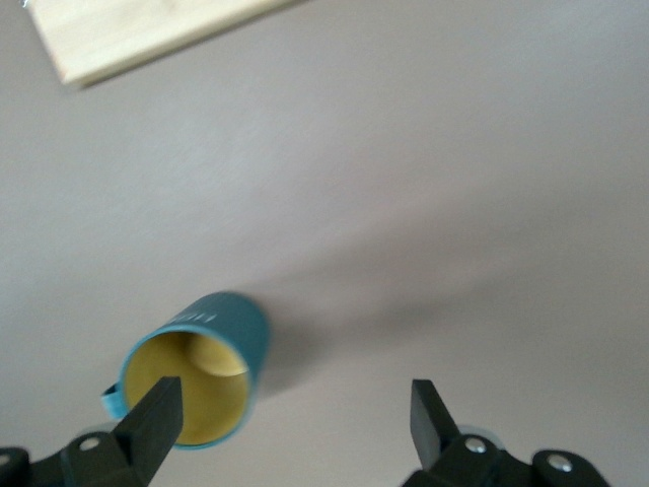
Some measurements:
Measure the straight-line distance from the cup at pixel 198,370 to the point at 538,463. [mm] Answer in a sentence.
That's roughly 284 millimetres.
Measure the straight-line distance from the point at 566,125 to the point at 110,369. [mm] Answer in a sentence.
That's roughly 436 millimetres.
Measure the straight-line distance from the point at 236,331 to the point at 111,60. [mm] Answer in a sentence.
That's roughly 230 millimetres.
